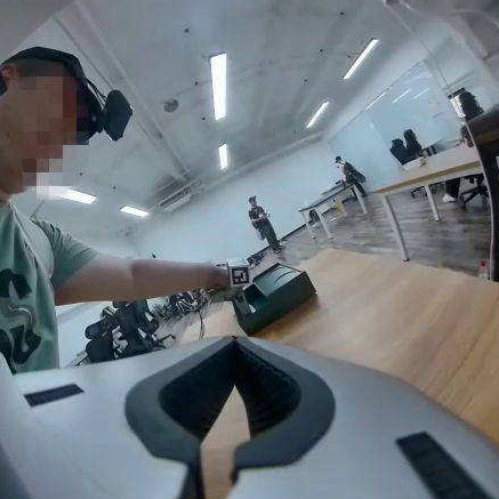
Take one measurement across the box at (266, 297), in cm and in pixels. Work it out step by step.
Real span ≈ 26.4 cm
Edges: (236, 316), (306, 273)
Span in pixels = √((306 - 236)² + (316 - 273)²) = 82 px
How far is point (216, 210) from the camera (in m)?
5.313
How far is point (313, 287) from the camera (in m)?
0.504
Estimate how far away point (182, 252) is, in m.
5.419
